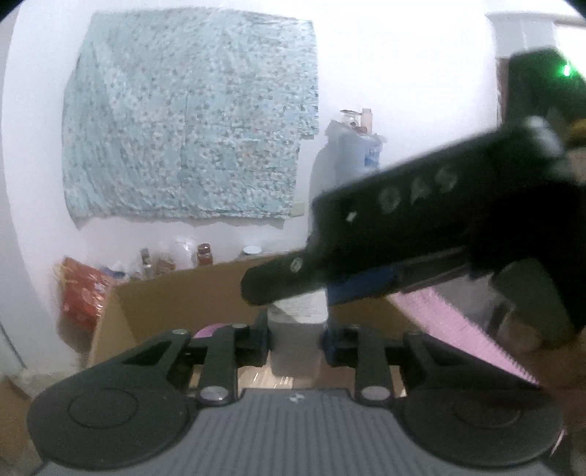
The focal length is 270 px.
am i right that point column 279, row 73 is further from camera than point column 151, row 90
(A) No
(B) Yes
(B) Yes
What's the camera depth reading for point column 252, row 214?
(A) 1.50 m
(B) 2.40 m
(C) 3.86 m
(A) 1.50 m
Next, the distance between point column 333, row 19 and point column 151, row 90.
(A) 0.63 m
(B) 1.93 m
(C) 1.10 m
(C) 1.10 m
Straight-line distance, point column 252, row 214 to point column 412, row 180?
(A) 0.19 m
(B) 1.47 m
(C) 0.37 m
(D) 0.74 m
(B) 1.47 m
Point column 412, row 180 vs point column 403, row 106, which is nearer the lens?
(A) point column 403, row 106
(B) point column 412, row 180
(B) point column 412, row 180
Give me the range from the camera to point column 340, row 165.
(A) 0.83 m
(B) 1.48 m
(B) 1.48 m
Calculate the distance from point column 403, row 106 to point column 279, row 73.
(A) 2.82 m
(B) 0.85 m
(C) 0.47 m
(D) 1.55 m
(B) 0.85 m
